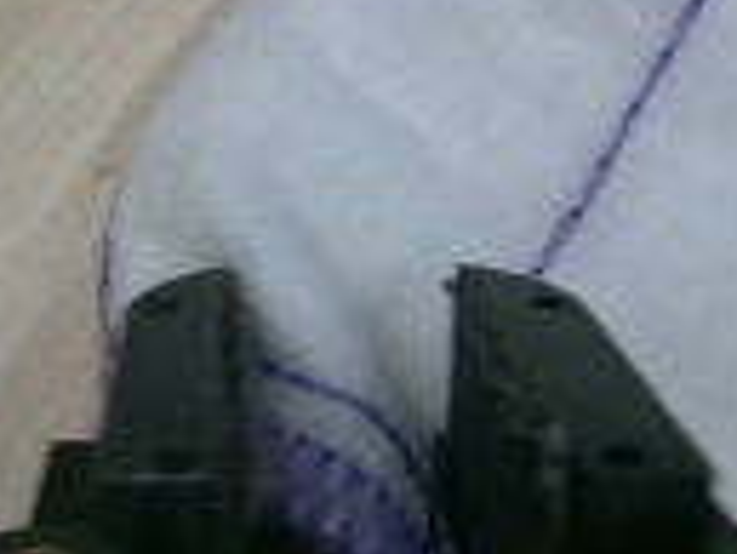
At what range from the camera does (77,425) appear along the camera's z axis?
0.356ft

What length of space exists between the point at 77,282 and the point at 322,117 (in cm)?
2.9

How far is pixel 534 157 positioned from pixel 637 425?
3.4cm

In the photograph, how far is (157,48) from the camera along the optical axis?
0.125m

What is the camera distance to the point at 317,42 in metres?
0.104

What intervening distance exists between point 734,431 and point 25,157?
6.8 centimetres

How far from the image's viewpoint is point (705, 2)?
0.124 meters

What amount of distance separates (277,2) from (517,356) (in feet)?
0.139

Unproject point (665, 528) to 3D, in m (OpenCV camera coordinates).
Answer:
(0.017, 0.015, 0.074)

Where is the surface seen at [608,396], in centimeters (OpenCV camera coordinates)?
(1.5, 0.8, 8.1)

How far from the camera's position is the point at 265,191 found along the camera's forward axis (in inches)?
3.85

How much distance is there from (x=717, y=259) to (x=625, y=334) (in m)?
0.011

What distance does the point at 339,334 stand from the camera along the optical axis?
0.097m

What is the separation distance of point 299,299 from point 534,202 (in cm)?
2.2

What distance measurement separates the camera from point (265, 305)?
96 millimetres

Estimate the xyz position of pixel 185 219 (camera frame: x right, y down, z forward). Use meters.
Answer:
(-0.015, -0.005, 0.097)

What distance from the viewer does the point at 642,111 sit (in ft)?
0.369

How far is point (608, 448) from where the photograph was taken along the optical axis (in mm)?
75
